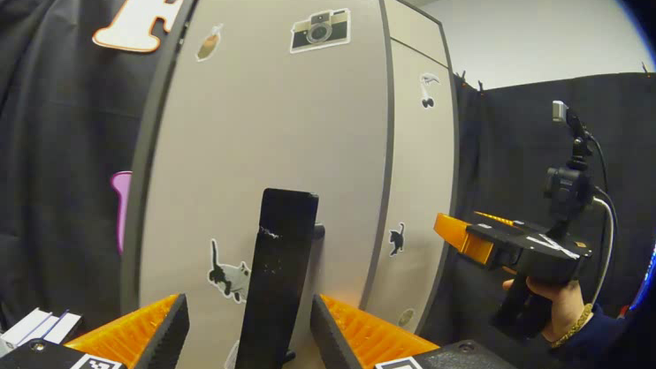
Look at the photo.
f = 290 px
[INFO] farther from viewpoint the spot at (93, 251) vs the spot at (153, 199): The spot at (93, 251).
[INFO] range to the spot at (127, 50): 17.9 inches.
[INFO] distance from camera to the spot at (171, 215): 8.7 inches.
